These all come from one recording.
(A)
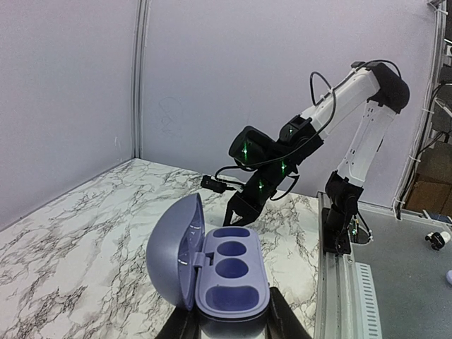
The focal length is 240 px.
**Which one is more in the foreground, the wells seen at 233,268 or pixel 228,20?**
the wells seen at 233,268

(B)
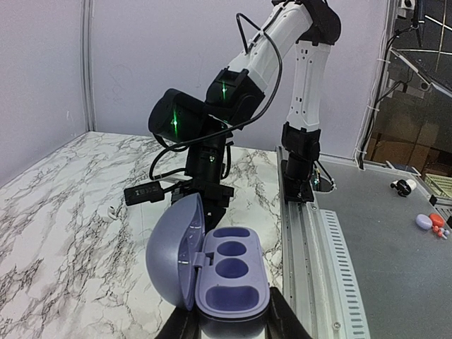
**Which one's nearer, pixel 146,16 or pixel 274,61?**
pixel 274,61

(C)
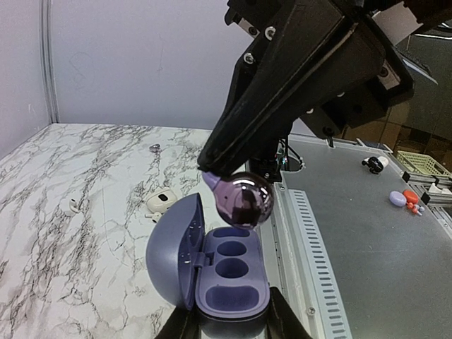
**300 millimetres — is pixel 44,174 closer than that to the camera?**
nope

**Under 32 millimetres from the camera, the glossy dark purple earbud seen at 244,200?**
nope

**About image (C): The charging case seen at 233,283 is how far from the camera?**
80 millimetres

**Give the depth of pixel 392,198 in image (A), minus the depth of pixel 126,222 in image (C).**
320 millimetres

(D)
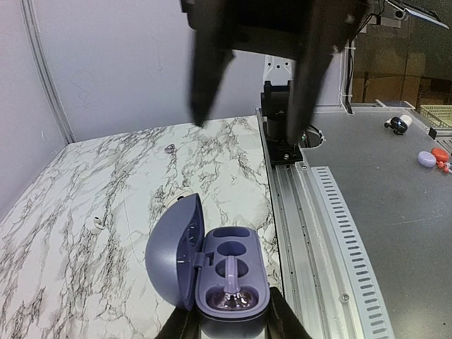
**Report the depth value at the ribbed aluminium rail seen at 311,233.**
337 millimetres

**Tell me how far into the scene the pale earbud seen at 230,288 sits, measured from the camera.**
77 millimetres

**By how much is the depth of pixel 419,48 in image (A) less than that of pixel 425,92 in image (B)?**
120 millimetres

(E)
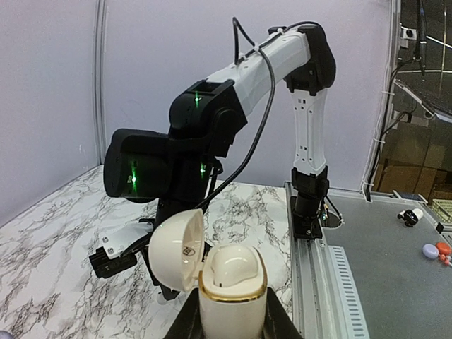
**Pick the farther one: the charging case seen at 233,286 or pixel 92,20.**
pixel 92,20

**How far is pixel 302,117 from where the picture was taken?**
436 millimetres

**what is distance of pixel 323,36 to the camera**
317 millimetres

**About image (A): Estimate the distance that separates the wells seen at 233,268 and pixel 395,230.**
708 millimetres

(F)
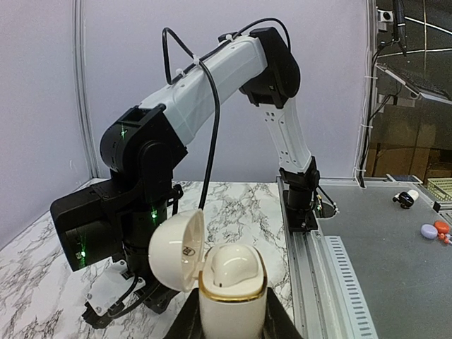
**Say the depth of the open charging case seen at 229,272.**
70 millimetres

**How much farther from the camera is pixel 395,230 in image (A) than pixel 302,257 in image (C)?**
243 millimetres

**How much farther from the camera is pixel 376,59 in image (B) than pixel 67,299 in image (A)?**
294 millimetres

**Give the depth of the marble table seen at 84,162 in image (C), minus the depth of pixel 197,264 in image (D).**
412 millimetres

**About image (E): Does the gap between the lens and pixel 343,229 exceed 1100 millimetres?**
nope

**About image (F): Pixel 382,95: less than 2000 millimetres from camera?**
yep

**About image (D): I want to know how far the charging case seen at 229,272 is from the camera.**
84 millimetres

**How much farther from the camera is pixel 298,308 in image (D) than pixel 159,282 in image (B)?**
180 millimetres

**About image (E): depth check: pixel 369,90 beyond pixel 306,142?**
yep

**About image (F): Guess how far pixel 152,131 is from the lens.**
206 millimetres

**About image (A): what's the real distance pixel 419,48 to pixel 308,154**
556 millimetres

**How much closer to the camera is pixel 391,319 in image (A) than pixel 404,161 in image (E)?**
1911 millimetres

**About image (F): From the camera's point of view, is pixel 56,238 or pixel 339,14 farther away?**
pixel 339,14

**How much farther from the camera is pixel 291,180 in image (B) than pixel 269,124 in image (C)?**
494 millimetres

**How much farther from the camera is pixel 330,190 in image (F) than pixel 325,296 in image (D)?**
452 millimetres

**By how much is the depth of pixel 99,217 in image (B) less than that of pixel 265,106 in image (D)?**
64 millimetres

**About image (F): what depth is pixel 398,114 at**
2141 millimetres

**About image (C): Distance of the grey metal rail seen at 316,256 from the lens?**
346 millimetres

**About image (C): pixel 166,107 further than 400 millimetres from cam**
yep

